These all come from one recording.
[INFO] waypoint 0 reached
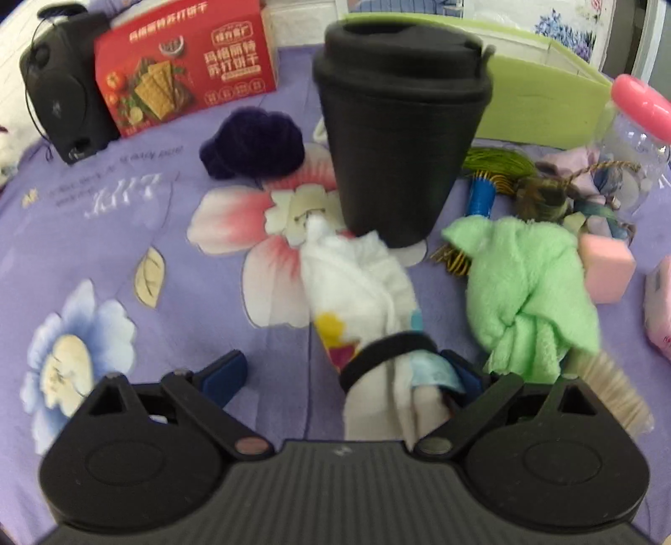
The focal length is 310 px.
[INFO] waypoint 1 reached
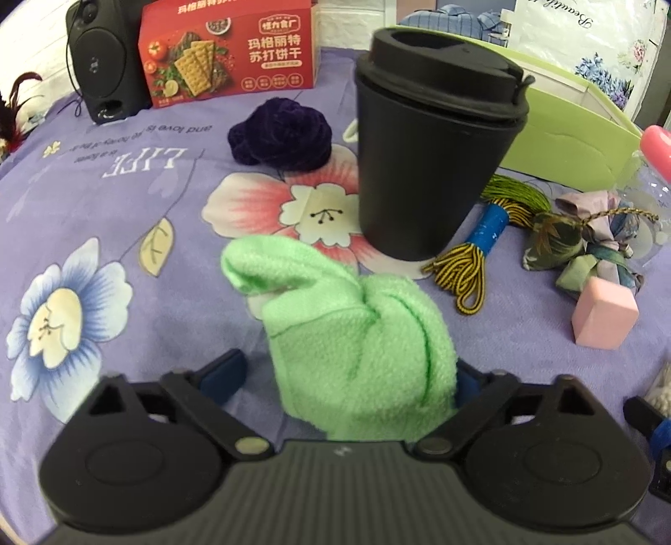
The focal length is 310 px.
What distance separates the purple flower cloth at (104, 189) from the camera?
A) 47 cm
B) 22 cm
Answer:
B
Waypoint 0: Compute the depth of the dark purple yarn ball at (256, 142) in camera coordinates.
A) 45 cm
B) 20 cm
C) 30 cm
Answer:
B
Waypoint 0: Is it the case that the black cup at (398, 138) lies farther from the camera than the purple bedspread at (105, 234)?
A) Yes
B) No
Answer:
B
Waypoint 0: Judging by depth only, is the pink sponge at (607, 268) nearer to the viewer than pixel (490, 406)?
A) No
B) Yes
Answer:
A
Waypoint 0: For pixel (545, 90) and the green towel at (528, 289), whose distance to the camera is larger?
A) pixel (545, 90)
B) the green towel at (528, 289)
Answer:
A
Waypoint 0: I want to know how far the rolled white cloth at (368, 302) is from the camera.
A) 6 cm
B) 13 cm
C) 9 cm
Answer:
B
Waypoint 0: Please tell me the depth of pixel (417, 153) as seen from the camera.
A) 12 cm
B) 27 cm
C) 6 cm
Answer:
A
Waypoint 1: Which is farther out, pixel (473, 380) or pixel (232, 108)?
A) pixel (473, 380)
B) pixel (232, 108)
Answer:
B
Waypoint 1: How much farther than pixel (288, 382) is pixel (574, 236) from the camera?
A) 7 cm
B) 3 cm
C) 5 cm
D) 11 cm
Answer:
B
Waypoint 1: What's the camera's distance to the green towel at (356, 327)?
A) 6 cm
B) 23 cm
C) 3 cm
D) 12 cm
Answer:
D
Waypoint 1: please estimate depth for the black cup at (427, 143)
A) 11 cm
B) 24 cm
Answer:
A
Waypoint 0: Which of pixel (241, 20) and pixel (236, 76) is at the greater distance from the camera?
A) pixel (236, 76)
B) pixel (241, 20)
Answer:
A
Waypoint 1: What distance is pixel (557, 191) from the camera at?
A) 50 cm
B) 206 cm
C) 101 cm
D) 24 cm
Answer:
D
